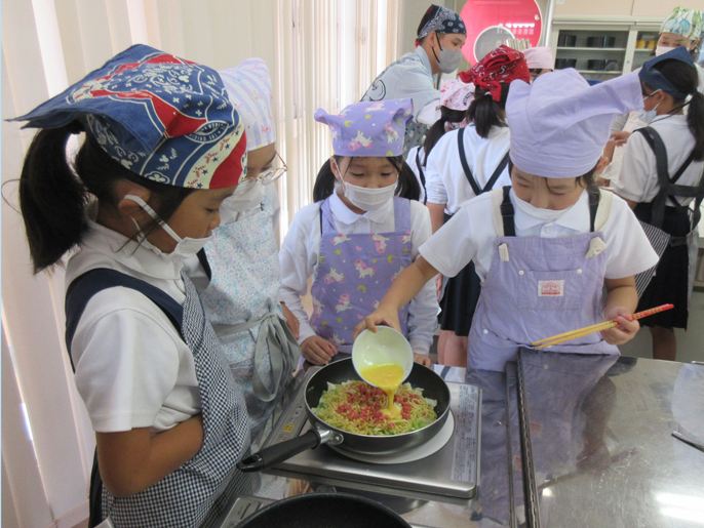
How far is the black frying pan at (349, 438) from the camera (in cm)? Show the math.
Edges: (243, 460), (433, 436)
Actual size ~ 30.5 cm
Size in pixels = sqrt((433 - 243)**2 + (460 - 436)**2) = 192 px
Focal length ~ 480 px
Distance from the camera = focal length * actual size / size in pixels = 480 * 30.5 / 192 = 76.2 cm
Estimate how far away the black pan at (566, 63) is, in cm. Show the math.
Edges: (555, 63), (576, 63)
Actual size ~ 28.2 cm
Size in pixels = 576 - 555 = 21 px
Distance from the camera = focal length * actual size / size in pixels = 480 * 28.2 / 21 = 644.6 cm
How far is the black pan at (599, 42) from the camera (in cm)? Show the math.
Edges: (586, 42), (615, 41)
Actual size ~ 36.7 cm
Size in pixels = sqrt((615 - 586)**2 + (42 - 41)**2) = 29 px
Distance from the camera = focal length * actual size / size in pixels = 480 * 36.7 / 29 = 607.4 cm
